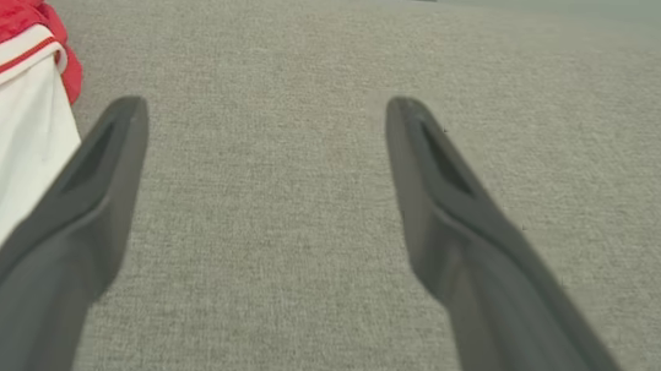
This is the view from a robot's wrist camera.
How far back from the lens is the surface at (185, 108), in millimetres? 297 millimetres
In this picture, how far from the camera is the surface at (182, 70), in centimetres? 32.1 centimetres
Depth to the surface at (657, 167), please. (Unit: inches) 12.9 inches
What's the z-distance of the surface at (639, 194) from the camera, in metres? 0.311 metres
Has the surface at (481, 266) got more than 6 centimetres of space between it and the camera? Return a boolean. true
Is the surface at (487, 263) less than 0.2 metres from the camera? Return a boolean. true
